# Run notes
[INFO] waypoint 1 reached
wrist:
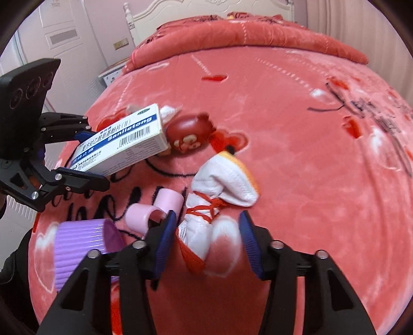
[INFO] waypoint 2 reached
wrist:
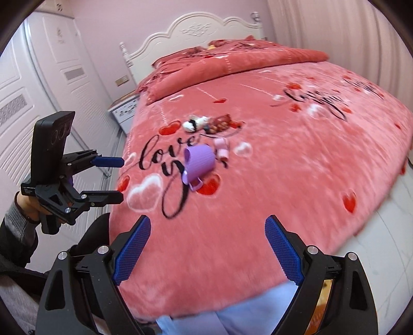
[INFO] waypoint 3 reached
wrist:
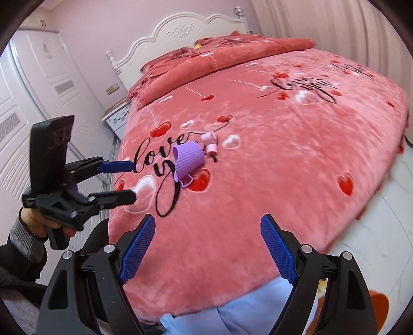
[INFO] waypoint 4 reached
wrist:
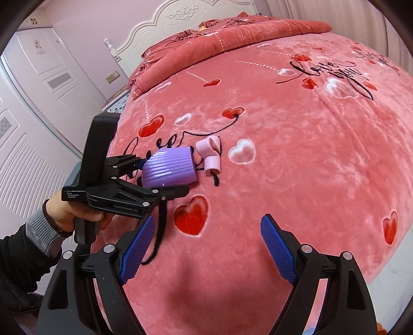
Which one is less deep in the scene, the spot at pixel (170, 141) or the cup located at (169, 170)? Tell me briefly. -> That's the cup located at (169, 170).
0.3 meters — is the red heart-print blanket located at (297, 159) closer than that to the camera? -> yes
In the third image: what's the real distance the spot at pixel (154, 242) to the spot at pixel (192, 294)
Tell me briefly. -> Roughly 0.114 meters.
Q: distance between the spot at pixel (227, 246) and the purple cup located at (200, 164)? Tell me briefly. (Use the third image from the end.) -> Looks like 0.161 meters.
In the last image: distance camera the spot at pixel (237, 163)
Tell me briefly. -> Its depth is about 0.230 meters.
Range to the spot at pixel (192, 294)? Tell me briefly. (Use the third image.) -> Estimated at 0.201 meters.
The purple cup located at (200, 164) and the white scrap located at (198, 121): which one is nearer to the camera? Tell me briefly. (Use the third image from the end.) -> The purple cup is nearer.
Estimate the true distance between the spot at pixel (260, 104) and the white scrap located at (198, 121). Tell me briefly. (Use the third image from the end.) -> It comes to 0.235 meters.
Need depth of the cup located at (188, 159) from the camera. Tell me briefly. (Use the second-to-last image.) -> I'd estimate 0.311 meters.
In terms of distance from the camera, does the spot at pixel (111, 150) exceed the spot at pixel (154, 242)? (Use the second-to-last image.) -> yes
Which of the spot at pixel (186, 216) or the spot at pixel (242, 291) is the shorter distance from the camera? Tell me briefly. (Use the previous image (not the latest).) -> It looks like the spot at pixel (242, 291) is nearer.
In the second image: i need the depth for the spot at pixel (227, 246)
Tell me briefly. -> The camera is 0.231 meters from the spot at pixel (227, 246).
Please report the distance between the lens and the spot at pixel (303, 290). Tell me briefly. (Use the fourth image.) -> It's about 0.044 meters away.
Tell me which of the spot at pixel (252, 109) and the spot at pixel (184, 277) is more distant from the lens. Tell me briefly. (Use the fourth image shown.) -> I think the spot at pixel (252, 109).
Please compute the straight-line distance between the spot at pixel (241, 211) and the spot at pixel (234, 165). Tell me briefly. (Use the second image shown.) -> Around 0.110 meters.
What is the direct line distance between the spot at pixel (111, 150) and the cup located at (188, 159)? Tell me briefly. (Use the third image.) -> 1.598 meters or so.
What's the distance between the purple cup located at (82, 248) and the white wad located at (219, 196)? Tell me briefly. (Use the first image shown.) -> Somewhere around 0.113 meters.
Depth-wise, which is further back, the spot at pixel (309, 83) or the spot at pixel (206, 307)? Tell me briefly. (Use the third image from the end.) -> The more distant is the spot at pixel (309, 83).
